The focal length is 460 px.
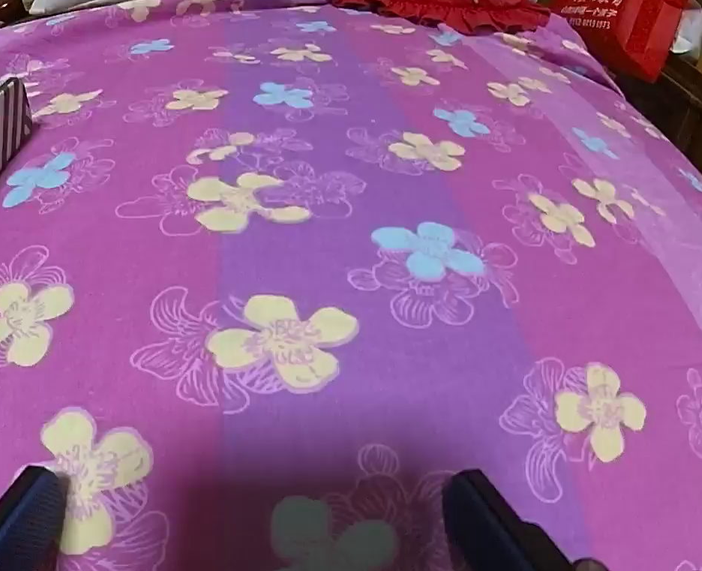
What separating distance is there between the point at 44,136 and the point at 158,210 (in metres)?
0.113

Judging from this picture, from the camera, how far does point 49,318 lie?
0.129 metres

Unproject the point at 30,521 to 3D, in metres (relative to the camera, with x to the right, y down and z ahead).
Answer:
(-0.067, 0.050, 0.071)

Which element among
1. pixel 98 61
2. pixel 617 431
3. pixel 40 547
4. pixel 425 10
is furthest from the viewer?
pixel 425 10

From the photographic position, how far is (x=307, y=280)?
0.159 metres

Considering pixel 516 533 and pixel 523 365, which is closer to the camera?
pixel 516 533

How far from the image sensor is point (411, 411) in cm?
13.1

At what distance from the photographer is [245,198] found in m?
0.186

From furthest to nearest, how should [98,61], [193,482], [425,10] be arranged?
[425,10] > [98,61] > [193,482]

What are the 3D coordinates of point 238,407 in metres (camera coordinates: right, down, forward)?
(-0.031, 0.034, 0.121)

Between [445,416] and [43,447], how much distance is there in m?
0.117

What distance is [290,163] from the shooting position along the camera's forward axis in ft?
0.683

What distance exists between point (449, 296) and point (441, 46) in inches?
13.39

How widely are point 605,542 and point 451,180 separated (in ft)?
0.564

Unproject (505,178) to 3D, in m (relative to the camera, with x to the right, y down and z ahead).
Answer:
(0.085, -0.059, 0.237)

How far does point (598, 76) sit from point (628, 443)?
517 millimetres

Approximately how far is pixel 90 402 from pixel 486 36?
1.778 ft

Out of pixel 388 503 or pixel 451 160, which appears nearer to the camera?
pixel 388 503

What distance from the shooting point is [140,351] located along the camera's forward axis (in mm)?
127

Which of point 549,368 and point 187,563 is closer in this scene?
point 187,563

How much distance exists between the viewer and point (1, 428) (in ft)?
0.326

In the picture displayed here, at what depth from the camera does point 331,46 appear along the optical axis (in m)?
0.347

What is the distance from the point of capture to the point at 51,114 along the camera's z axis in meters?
0.227
